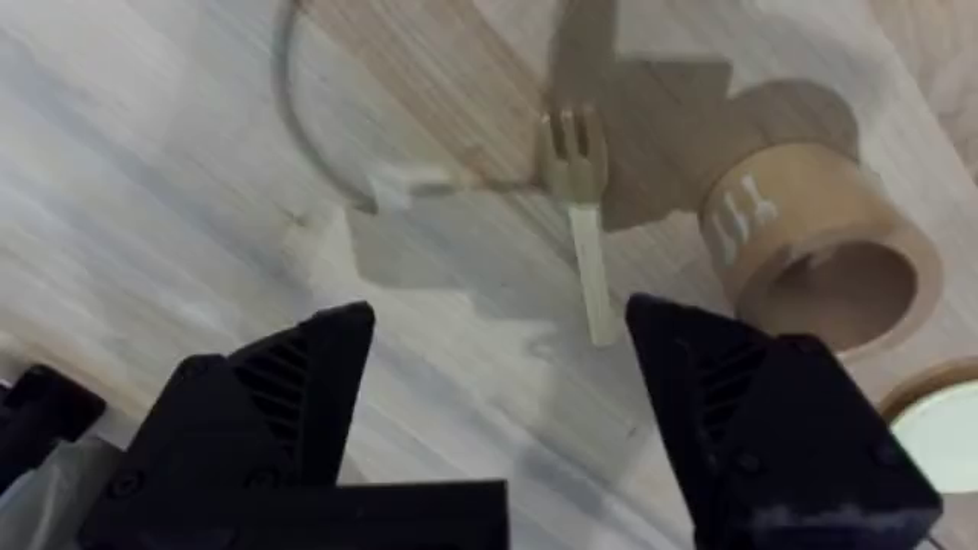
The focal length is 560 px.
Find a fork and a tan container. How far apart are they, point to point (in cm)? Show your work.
Fork: at (572, 135), depth ≈ 21.0 cm
Tan container: at (827, 265), depth ≈ 20.4 cm
Gap in the image plane ≈ 10.4 cm
Depth gap = 21.0 − 20.4 = 0.6 cm
Distance = √(gap in the image plane² + depth gap²) = √(10.4² + 0.6²) = 10.4 cm
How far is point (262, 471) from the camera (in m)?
0.111
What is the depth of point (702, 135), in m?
0.206
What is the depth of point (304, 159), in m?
0.230
